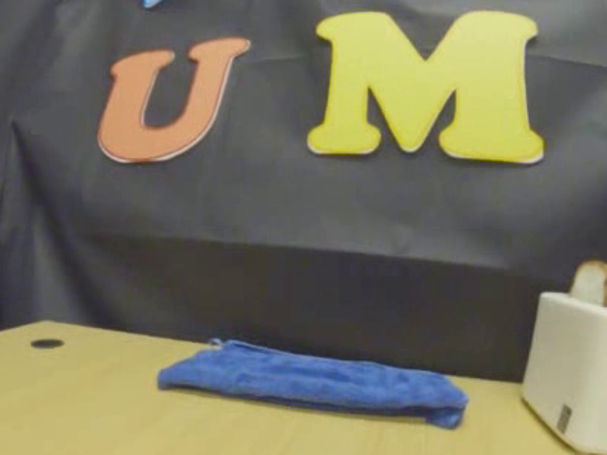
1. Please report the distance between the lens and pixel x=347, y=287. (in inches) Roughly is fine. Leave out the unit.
27
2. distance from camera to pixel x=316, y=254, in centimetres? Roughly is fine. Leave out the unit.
71
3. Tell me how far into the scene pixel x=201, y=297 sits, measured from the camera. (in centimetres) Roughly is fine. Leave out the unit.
77
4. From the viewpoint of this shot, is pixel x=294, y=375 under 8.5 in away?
no
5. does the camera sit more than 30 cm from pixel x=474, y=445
yes
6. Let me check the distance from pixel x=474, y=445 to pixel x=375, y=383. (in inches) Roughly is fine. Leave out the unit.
6
